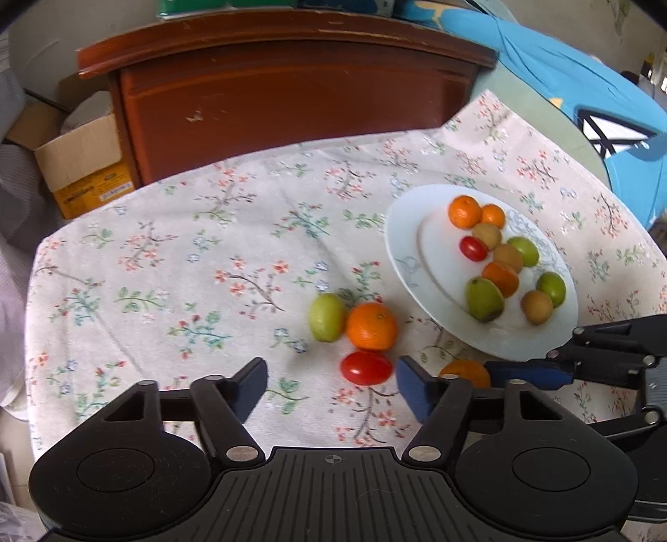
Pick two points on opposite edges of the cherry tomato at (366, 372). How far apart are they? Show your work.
Physical size ≈ 2.1 cm
Edges: (366, 350), (366, 386)
Apparent size = 386 - 350 = 36 px
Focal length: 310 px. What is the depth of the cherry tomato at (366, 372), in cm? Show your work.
Depth = focal length * physical size / apparent size = 310 * 2.1 / 36 = 18.1 cm
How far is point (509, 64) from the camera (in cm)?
29.8
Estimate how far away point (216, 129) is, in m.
0.25
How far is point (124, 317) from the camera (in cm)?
18.4
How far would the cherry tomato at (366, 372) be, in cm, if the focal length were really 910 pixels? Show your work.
Depth = focal length * physical size / apparent size = 910 * 2.1 / 36 = 53.1 cm
